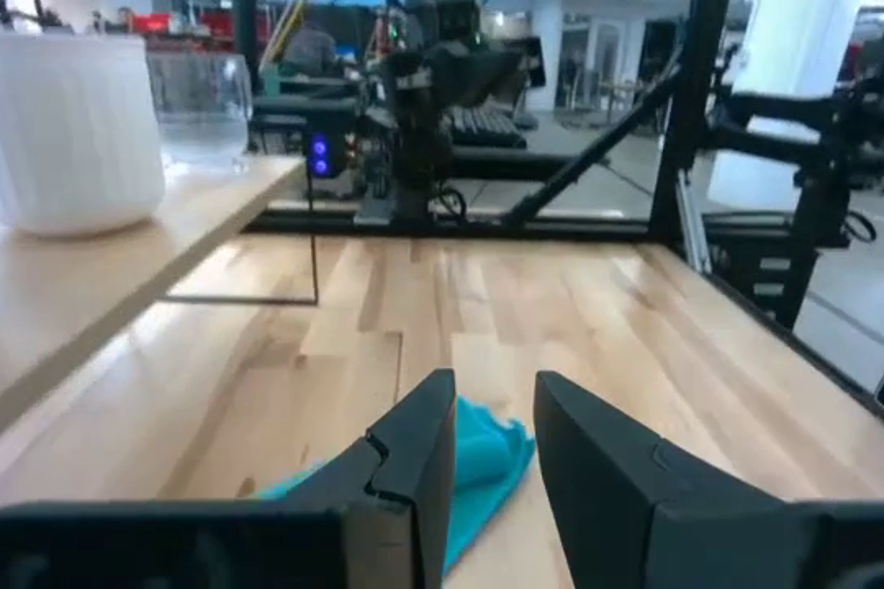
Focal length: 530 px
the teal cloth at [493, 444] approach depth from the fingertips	0.171m
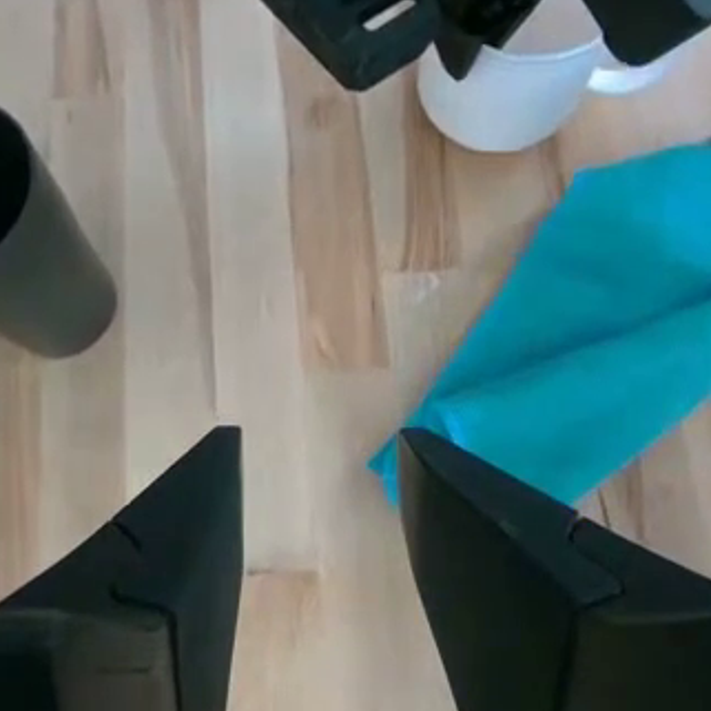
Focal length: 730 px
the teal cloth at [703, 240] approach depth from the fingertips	0.239m
